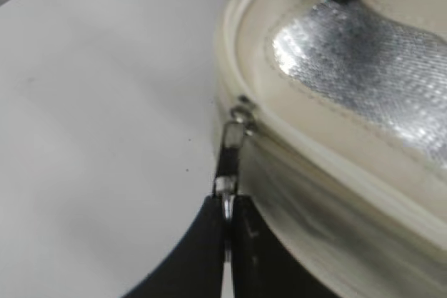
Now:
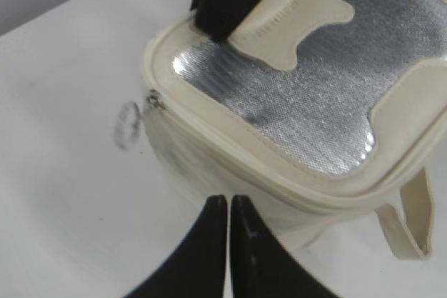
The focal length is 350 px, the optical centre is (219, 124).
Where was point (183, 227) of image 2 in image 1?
hidden
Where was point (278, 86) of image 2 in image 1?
out of view
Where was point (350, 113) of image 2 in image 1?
out of view
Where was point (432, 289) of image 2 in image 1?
out of view
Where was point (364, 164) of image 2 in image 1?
out of view
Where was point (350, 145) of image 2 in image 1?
out of view
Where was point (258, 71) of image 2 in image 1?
[427, 54]
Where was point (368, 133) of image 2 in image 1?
out of view
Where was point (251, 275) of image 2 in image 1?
on the gripper
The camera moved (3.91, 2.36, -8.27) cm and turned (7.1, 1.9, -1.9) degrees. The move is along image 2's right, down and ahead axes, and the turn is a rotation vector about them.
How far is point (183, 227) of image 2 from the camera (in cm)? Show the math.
In image 1: hidden, so can't triangulate
Estimated depth ~ 28.5 cm
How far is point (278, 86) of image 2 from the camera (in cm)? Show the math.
In image 1: out of view, so can't triangulate
Estimated depth ~ 19.2 cm
